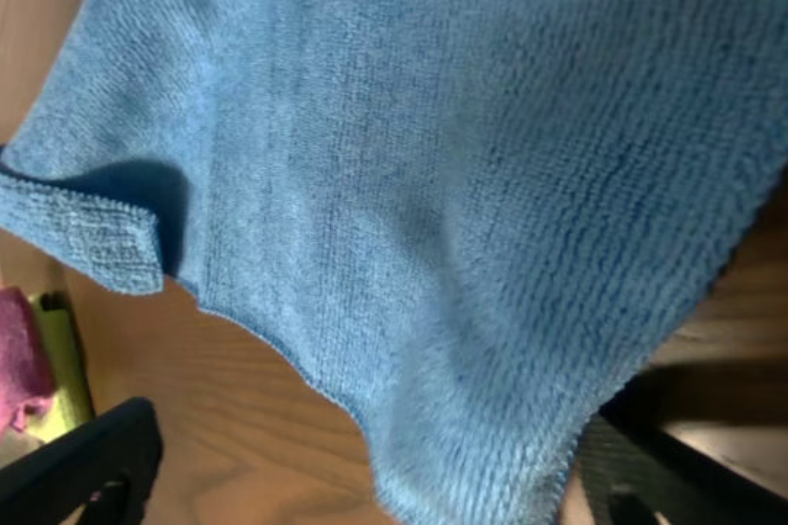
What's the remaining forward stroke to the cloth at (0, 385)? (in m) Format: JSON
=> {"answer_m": 0.244}
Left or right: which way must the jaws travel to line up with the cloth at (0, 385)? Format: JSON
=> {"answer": "left"}
